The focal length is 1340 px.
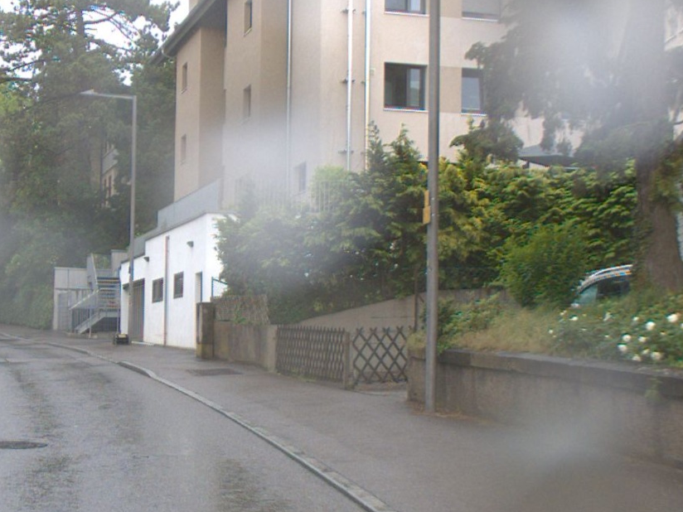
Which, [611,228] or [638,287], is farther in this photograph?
[611,228]

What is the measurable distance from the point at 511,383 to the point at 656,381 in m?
3.78

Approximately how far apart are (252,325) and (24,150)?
37.3m

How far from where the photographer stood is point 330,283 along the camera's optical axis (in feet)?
88.5

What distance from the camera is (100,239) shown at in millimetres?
64269

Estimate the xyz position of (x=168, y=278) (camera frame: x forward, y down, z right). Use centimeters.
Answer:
(4243, 68, -550)

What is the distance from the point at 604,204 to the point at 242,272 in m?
8.24

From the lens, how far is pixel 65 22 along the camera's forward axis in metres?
66.3

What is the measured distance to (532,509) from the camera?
31.8ft

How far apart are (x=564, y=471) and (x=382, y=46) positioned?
101 feet

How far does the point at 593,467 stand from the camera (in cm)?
1178

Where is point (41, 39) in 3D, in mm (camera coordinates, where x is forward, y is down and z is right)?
(63672, -9974, -14460)

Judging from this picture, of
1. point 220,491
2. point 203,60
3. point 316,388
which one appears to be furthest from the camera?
point 203,60

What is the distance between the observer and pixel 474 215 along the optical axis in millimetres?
27394

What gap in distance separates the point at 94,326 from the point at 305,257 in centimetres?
3159

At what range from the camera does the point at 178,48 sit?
5596 centimetres

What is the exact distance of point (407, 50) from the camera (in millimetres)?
41337

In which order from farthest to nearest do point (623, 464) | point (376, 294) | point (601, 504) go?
point (376, 294)
point (623, 464)
point (601, 504)

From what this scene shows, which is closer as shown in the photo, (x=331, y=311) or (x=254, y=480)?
(x=254, y=480)

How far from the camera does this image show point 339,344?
27477 millimetres

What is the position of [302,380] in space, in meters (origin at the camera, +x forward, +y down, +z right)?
(24.91, 2.20, -0.74)

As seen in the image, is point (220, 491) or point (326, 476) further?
point (326, 476)

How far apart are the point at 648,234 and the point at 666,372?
212 inches
